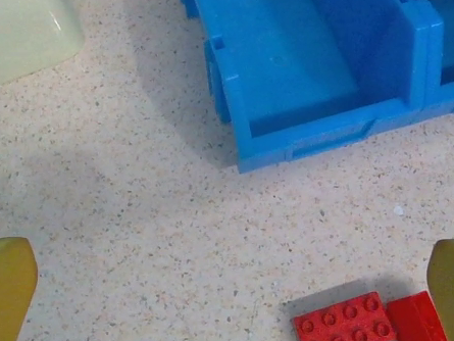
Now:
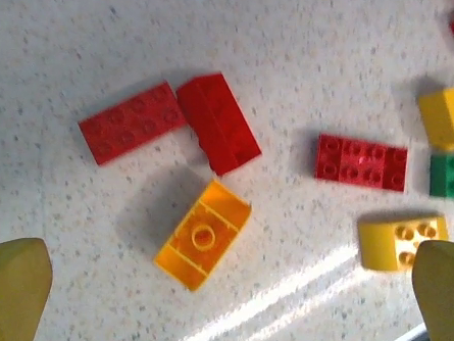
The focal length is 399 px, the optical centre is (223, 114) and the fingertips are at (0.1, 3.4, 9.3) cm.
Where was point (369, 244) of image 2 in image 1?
out of view
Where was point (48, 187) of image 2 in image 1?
out of view
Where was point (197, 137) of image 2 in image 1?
out of view
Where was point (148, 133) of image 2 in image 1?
out of view
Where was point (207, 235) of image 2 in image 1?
out of view
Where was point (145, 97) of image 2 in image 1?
[356, 303]
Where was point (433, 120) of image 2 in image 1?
out of view
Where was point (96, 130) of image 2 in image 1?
[308, 328]
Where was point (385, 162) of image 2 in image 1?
out of view
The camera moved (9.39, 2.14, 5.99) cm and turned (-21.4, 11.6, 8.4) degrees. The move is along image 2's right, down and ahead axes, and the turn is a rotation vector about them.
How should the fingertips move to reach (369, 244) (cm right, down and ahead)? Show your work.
In image 1: out of view, so can't triangulate
Estimated depth ≈ 27.1 cm
Right of the camera = (x - centre x) · depth / focal length = (369 - 223) · 27.1 / 399 = 9.9 cm
Down from the camera = (y - centre y) · depth / focal length = (244 - 114) · 27.1 / 399 = 8.8 cm
From the fingertips = (right, down, depth) - fingertips = (9.9, 8.8, 27.1) - (0.1, 3.4, 9.3) = (9.8, 5.4, 17.8) cm
Would the fingertips close on that exact spot? no
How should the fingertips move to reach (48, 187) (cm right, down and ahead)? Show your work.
In image 1: out of view, so can't triangulate
Estimated depth ≈ 26.4 cm
Right of the camera = (x - centre x) · depth / focal length = (48 - 223) · 26.4 / 399 = -11.6 cm
Down from the camera = (y - centre y) · depth / focal length = (187 - 114) · 26.4 / 399 = 4.8 cm
From the fingertips = (right, down, depth) - fingertips = (-11.6, 4.8, 26.4) - (0.1, 3.4, 9.3) = (-11.7, 1.4, 17.1) cm
Would the fingertips close on that exact spot? no
